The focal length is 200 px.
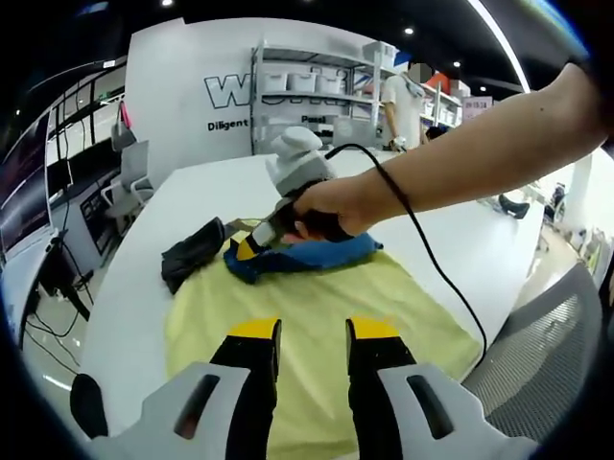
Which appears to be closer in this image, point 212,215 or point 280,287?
point 280,287

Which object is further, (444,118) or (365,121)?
(444,118)

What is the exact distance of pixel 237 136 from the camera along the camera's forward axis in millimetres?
2362

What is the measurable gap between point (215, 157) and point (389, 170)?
2704 millimetres

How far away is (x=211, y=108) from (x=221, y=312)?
2.685 m

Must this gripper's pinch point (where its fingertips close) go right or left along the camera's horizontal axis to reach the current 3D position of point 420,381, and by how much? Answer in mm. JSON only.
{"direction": "right", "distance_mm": 40}

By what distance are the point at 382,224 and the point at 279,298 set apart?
282 mm

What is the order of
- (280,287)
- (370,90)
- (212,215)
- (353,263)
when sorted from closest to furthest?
(280,287), (353,263), (212,215), (370,90)

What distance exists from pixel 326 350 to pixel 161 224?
0.468 metres

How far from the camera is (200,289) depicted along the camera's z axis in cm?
25.2

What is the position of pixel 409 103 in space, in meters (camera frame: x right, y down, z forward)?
(0.787, -1.026, 1.279)

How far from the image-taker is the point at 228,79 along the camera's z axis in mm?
1912

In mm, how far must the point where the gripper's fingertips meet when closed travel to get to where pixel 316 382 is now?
107

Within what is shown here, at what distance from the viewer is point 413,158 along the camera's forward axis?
16.3 cm

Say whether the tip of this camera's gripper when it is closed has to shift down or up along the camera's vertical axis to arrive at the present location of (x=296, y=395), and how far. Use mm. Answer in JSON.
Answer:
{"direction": "down", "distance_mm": 108}

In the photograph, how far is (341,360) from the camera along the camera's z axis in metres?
0.181

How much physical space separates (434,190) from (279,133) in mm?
2087

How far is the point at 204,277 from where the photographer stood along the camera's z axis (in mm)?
274

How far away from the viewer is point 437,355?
17.0 cm

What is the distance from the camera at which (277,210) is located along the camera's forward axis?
9.00 inches

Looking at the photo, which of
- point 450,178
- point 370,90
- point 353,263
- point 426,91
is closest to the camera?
point 450,178

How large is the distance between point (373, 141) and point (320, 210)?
262.7 cm

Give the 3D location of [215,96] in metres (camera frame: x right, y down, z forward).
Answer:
(-1.222, -1.687, 1.957)

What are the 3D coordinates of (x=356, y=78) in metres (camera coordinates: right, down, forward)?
(0.711, -2.427, 2.545)

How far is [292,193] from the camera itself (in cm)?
22.6

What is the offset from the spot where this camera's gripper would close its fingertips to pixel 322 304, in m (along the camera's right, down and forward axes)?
(0.016, 0.045, 0.123)

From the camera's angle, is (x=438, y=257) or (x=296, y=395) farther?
(x=438, y=257)
